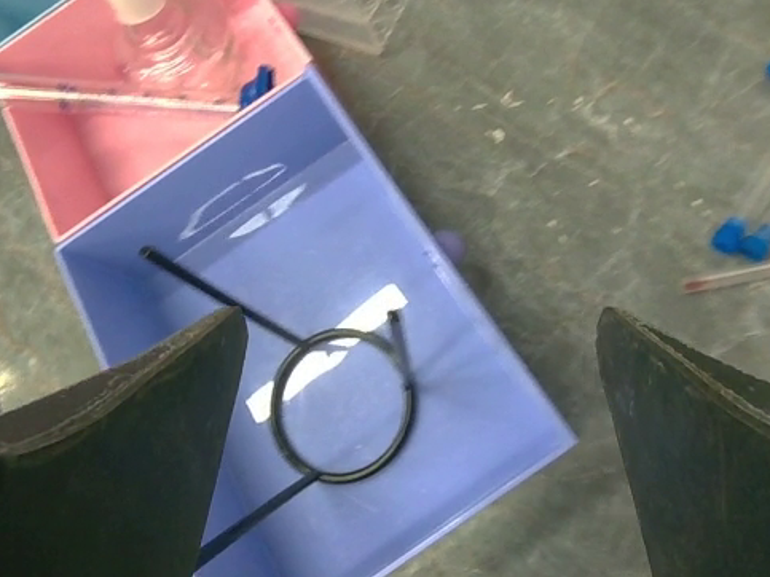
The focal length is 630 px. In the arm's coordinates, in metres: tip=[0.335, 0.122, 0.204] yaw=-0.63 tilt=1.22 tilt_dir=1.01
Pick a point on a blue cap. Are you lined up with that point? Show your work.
Blue cap: at (758, 246)
Going straight down, the gripper lands at: (491, 402)
Offset right in the picture ≈ 0.138 m
Offset up in the picture ≈ 0.071 m
Picture right, in the arm's axes = (cos(yaw), sin(yaw)) = (cos(-0.63), sin(-0.63)) = (0.808, -0.589)
Picture up, in the arm's axes = (-sin(yaw), cos(yaw)) = (0.589, 0.808)
Move = offset right * picture right + offset up * picture up = 0.138 * (0.808, -0.589) + 0.071 * (0.589, 0.808) = (0.153, -0.024) m
Target = tip + move = (0.335, 0.122) + (0.153, -0.024) = (0.488, 0.098) m
Length of the move = sqrt(0.153^2 + (-0.024)^2) = 0.155 m
Lined up (within 0.02 m)? 0.155 >= 0.02, so no
